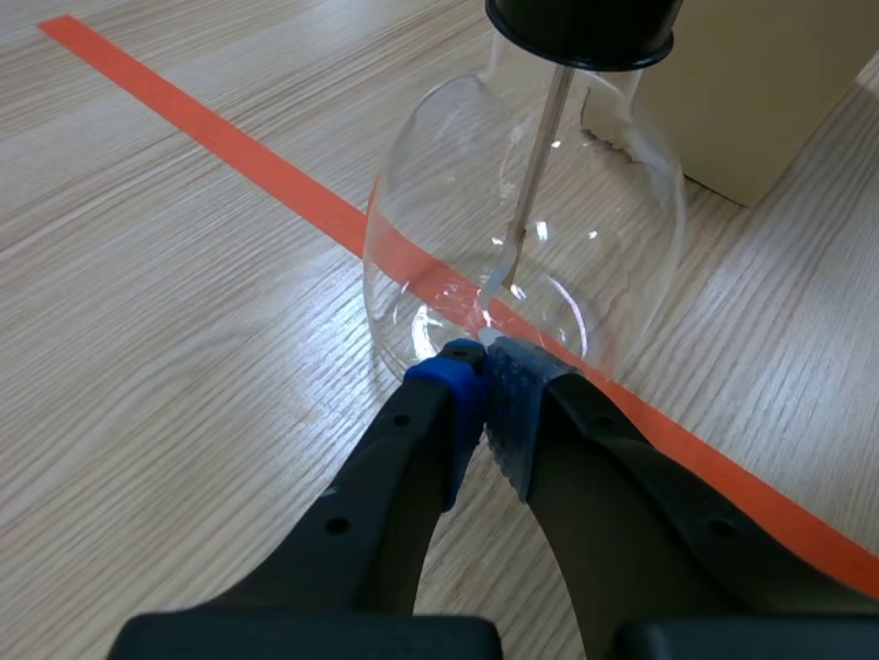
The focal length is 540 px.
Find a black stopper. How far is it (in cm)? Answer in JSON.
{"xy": [596, 35], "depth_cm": 10.0}
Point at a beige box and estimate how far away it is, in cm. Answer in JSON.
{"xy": [756, 72], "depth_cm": 22.2}
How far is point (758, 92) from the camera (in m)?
0.227
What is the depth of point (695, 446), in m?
0.188
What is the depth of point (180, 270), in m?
0.211
